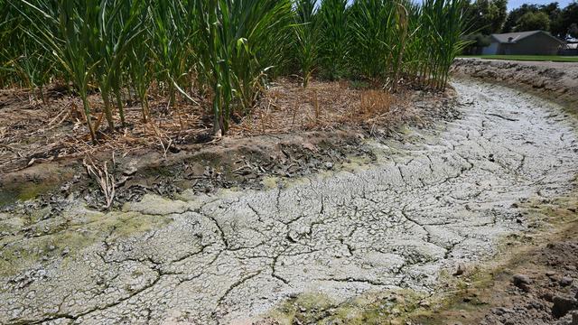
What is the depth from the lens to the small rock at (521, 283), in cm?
124.9
